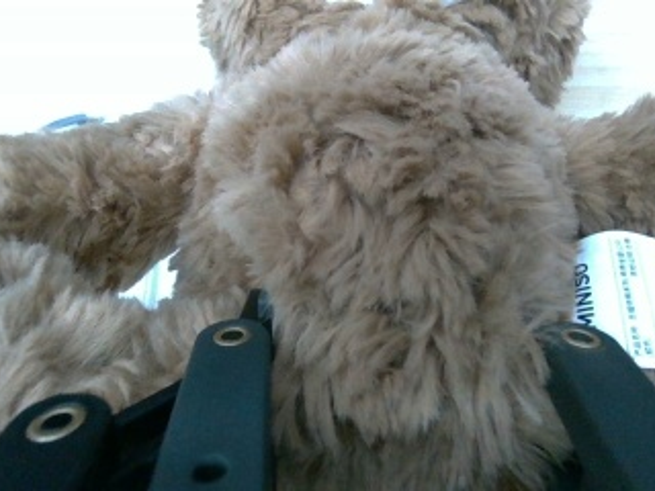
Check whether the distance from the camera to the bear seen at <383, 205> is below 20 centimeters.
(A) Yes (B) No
A
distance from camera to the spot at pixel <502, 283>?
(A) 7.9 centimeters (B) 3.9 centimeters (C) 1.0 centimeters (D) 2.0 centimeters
A
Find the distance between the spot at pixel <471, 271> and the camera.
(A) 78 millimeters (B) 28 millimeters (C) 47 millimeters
A
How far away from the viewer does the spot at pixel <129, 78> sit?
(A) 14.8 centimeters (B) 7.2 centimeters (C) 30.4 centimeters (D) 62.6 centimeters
C
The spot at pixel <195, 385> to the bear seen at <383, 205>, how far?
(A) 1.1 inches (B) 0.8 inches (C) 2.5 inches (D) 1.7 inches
D
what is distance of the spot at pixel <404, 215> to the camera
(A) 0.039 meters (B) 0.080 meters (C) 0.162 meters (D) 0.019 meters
B
